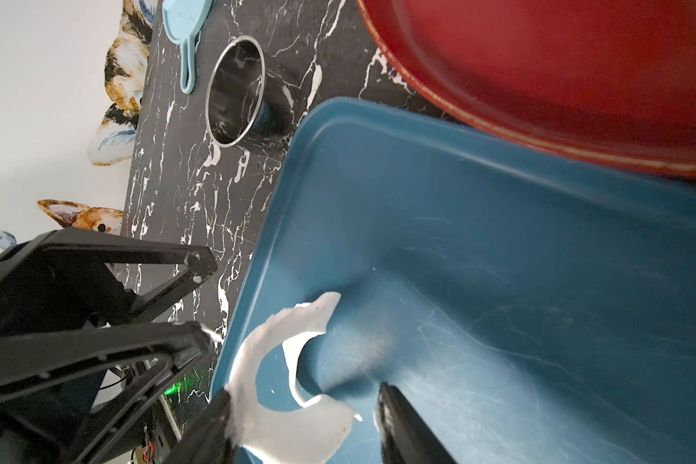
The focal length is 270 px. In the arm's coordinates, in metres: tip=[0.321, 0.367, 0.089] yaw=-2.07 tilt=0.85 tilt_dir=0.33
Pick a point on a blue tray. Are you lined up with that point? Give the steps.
Blue tray: pixel (517, 270)
Spot straight below the gripper: (394, 351)
Error right in the image ≈ 0.055 m
Error up in the image ≈ 0.043 m
Image right, in the arm's axes = (cos(yaw), sin(yaw)) = (cos(-2.07), sin(-2.07)) = (-0.479, -0.878)
Image up, in the arm's axes = (-sin(yaw), cos(yaw)) = (0.878, -0.479)
Move = error right × image right + error up × image up = 0.055 × (-0.479, -0.878) + 0.043 × (0.878, -0.479) = (0.011, -0.069) m
New position = tip + move = (0.321, 0.367) + (0.011, -0.069) = (0.332, 0.298) m
Length of the move = √(0.011² + (-0.069)²) = 0.070 m
Lined up (within 0.02 m)? 0.070 ≥ 0.02, so no
